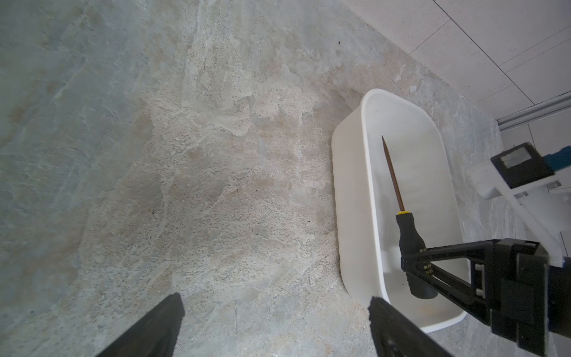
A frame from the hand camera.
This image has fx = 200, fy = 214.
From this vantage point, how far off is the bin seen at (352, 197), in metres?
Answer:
It's about 0.227 m away.
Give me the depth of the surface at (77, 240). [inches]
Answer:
Looks like 5.8 in.
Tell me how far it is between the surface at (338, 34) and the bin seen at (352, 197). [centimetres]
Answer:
Roughly 27.9 cm in a straight line.
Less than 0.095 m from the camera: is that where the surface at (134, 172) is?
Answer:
no
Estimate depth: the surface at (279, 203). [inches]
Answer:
It's roughly 8.9 in from the lens.
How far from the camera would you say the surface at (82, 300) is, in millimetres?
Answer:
That's 143 mm.
